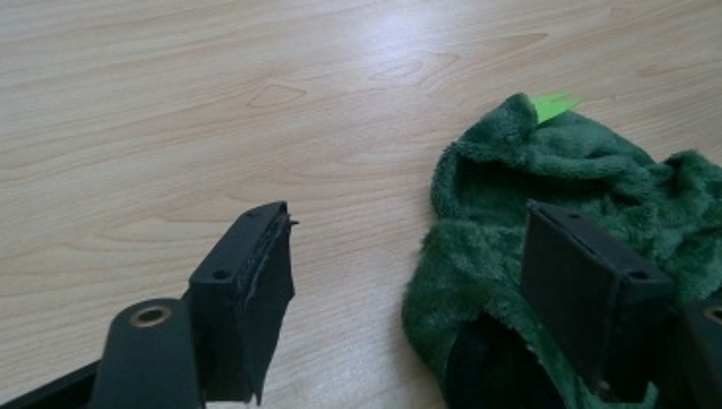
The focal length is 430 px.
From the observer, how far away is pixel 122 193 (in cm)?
18.5

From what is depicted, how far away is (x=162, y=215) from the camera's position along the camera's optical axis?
18.1 centimetres

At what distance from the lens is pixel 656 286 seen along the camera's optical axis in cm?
6.8

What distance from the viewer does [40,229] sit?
172 millimetres

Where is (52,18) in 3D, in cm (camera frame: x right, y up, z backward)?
(-17.5, 10.6, -24.2)

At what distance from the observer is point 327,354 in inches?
6.16

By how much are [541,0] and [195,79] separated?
243mm

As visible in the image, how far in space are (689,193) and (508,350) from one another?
11.3 cm

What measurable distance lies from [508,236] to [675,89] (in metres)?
0.190

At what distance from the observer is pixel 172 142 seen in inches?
7.97

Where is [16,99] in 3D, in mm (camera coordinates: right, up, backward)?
(-167, 51, -207)

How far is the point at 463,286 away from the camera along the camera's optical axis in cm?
14.7

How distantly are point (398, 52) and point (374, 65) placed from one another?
20 mm

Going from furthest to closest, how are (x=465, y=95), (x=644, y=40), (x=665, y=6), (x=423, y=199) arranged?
(x=665, y=6) > (x=644, y=40) > (x=465, y=95) > (x=423, y=199)

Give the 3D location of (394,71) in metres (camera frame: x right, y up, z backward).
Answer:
(0.019, 0.076, -0.246)

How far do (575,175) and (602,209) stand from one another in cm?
2.7

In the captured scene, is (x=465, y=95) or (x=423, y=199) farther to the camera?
(x=465, y=95)

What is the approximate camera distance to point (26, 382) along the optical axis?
5.58 inches

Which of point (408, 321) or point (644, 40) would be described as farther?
point (644, 40)

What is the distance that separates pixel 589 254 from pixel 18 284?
19.0 centimetres

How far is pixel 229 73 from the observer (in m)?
0.231

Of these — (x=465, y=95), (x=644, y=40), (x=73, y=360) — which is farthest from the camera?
(x=644, y=40)

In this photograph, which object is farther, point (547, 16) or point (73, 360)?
point (547, 16)
